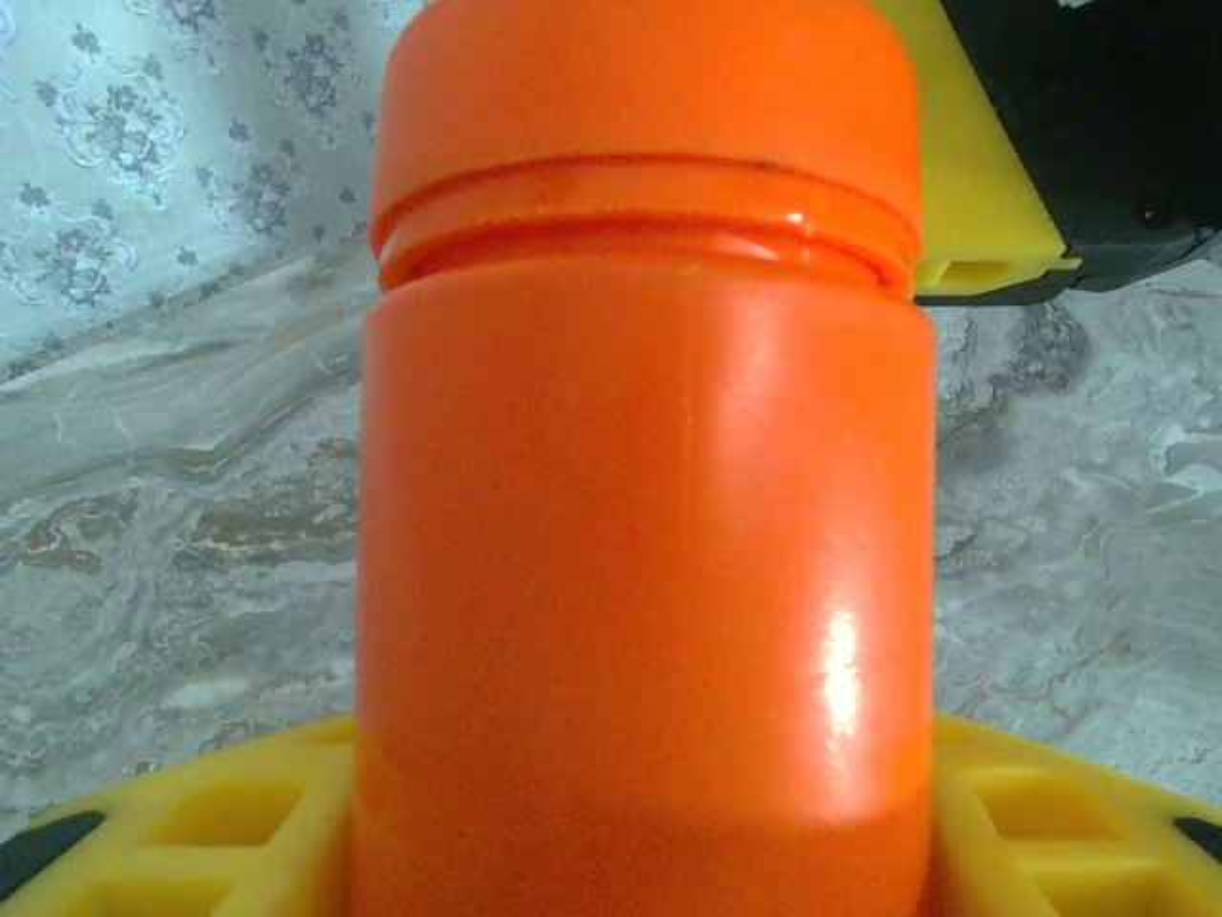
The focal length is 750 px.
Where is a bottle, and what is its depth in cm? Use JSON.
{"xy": [648, 572], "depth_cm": 5.2}
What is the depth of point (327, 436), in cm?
40.4
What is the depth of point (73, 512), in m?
0.364
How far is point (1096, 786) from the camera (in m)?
0.065
